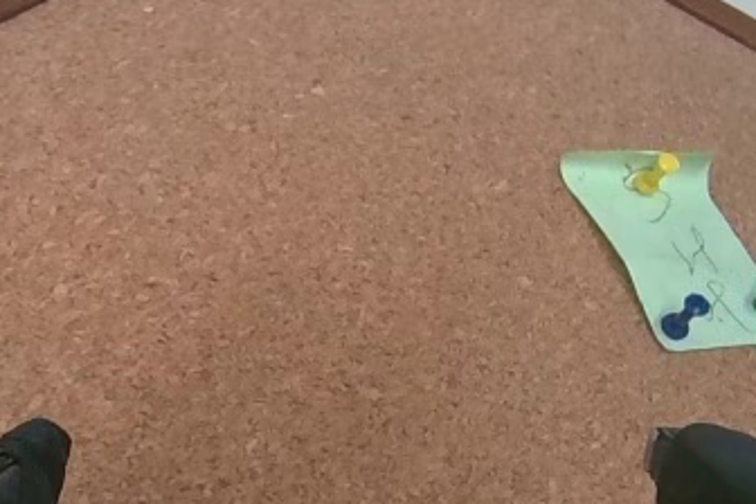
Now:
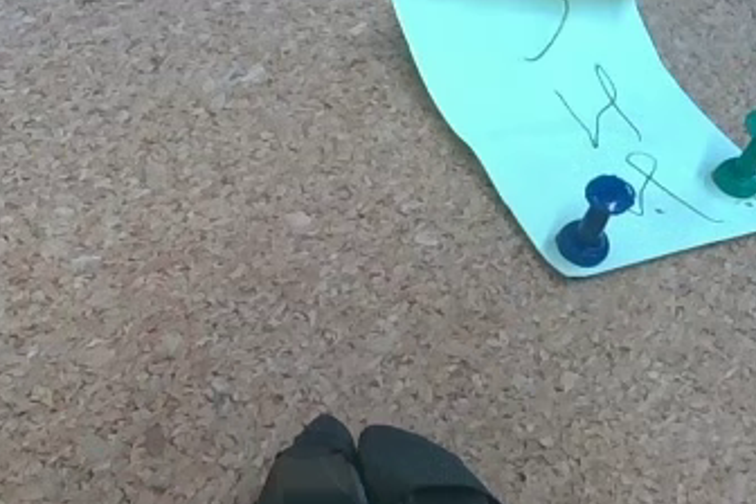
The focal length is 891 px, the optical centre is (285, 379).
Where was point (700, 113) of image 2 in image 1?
[753, 263]
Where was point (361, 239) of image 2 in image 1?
[556, 298]
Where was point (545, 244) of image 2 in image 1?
[655, 322]
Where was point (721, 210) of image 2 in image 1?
[754, 325]
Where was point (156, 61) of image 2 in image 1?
[447, 167]
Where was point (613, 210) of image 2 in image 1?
[696, 313]
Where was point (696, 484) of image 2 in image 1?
hidden
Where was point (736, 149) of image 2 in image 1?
out of view
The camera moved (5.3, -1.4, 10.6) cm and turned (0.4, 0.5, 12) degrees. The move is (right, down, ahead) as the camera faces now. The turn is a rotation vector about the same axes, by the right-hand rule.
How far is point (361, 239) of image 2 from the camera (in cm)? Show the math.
In image 1: (556, 298)
Lens distortion: small
With the camera's turn undone = (556, 298) rotated by (-0.4, -0.5, -12) degrees = (525, 251)
Parallax in x = 525 - 361 = 164 px
Pixels from centre = 525 - 285 = 240 px
Depth = (focal length * move right - pixels from centre * move ahead) / parallax = (891 * 5.3 - 240 * 10.6) / 164 = (4722.3 - 2544) / 164 = 2178.3 / 164 = 13.3 cm
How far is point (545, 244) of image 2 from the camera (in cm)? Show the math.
In image 1: (655, 322)
Lens distortion: small
With the camera's turn undone = (655, 322) rotated by (-0.4, -0.5, -12) degrees = (627, 254)
Parallax in x = 627 - 545 = 82 px
Pixels from centre = 627 - 285 = 342 px
Depth = (focal length * move right - pixels from centre * move ahead) / parallax = (891 * 5.3 - 342 * 10.6) / 82 = (4722.3 - 3625.2) / 82 = 1097.1 / 82 = 13.4 cm
